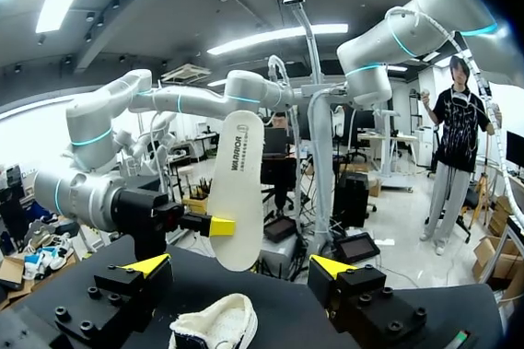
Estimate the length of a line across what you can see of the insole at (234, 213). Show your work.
Actual size ≈ 24.8 cm
Edges: (234, 270), (236, 111)
Size in pixels = √((236 - 234)² + (270 - 111)²) = 159 px
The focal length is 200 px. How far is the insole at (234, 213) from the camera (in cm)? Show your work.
Distance from the camera = focal length · actual size / size in pixels = 200 · 24.8 / 159 = 31.2 cm
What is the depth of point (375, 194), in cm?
237.7
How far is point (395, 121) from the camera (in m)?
3.662
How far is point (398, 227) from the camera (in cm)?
155.0
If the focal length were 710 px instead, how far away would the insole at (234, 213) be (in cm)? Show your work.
Distance from the camera = focal length · actual size / size in pixels = 710 · 24.8 / 159 = 110.7 cm
